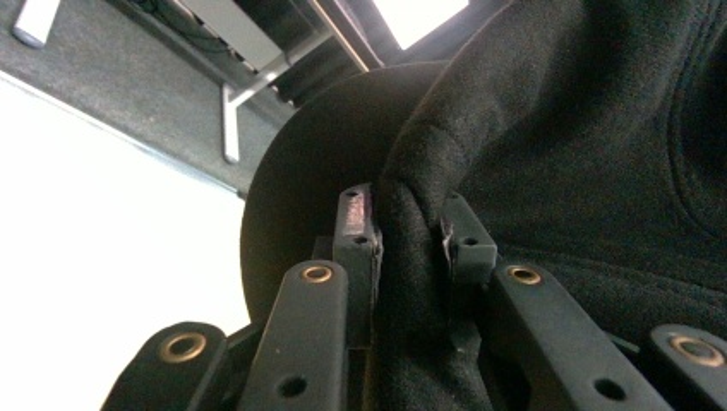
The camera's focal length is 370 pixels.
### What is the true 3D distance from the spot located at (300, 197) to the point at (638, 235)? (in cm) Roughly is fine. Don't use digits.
thirteen centimetres

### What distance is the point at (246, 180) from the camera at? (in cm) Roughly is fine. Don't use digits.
one hundred sixty-four centimetres

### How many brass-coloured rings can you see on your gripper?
Four

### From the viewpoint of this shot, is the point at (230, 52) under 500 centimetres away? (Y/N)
Y

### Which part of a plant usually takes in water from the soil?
The roots

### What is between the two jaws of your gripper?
A fold of soft black fabric is between the jaws.

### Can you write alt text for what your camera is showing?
A dark robot gripper pinches a fold of black cloth, with a grey floor and a bright light in the background.

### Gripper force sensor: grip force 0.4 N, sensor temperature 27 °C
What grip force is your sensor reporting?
The sensor is reporting a grip force of 0.4 N.

